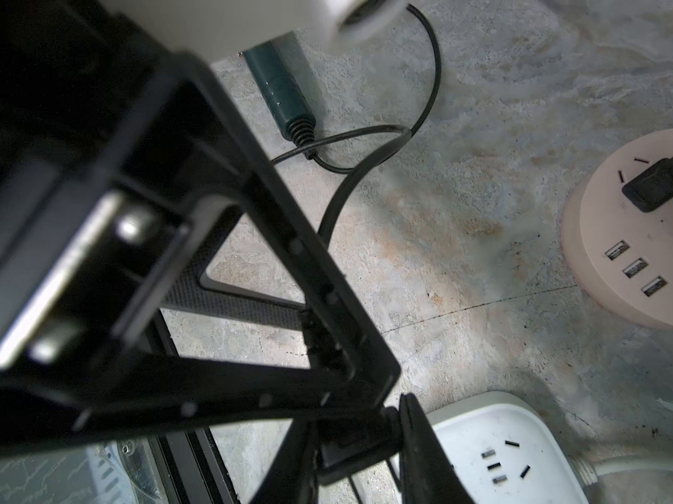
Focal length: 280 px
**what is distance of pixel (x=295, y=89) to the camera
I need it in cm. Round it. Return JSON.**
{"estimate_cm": 25}

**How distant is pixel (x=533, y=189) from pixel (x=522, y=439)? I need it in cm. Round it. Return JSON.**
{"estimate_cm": 15}

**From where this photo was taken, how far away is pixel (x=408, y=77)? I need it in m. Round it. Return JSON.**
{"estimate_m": 0.25}

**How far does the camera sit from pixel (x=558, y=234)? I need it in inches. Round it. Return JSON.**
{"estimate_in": 7}

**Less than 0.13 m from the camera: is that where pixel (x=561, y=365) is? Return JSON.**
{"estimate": false}

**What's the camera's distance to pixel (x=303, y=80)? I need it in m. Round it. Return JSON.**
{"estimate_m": 0.28}

